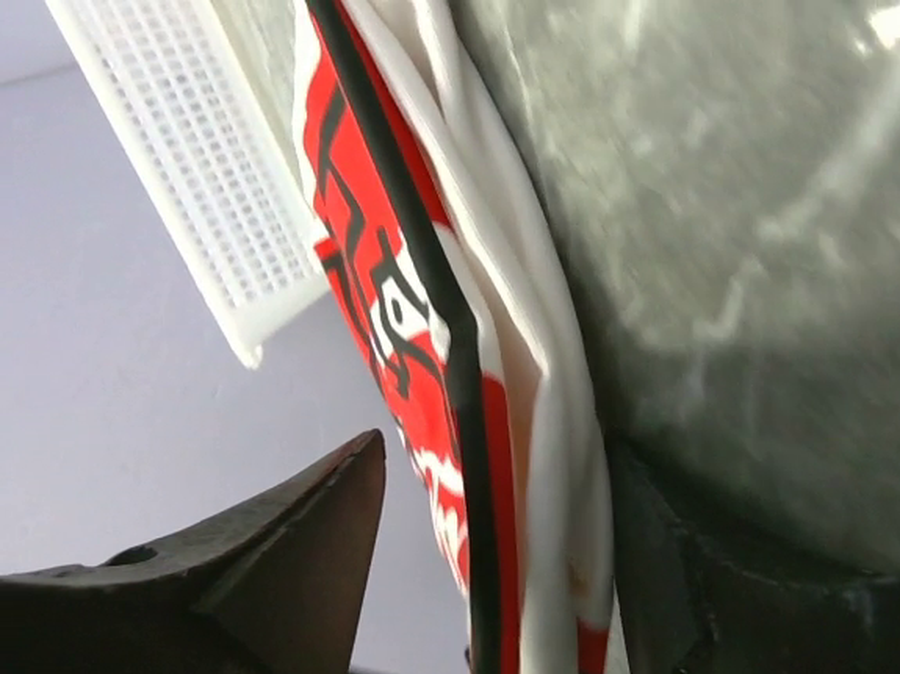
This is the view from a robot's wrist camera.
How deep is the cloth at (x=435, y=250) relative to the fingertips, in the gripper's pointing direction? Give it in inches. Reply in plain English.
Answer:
The fingertips would draw even with the cloth at (x=435, y=250) after a forward move of 0.4 inches.
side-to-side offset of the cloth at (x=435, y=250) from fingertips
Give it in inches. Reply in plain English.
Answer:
The arm's lateral step to align the jaws with the cloth at (x=435, y=250) is 0.4 inches left.
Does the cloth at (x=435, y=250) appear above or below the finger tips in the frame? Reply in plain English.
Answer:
In the frame, the cloth at (x=435, y=250) is above the finger tips.
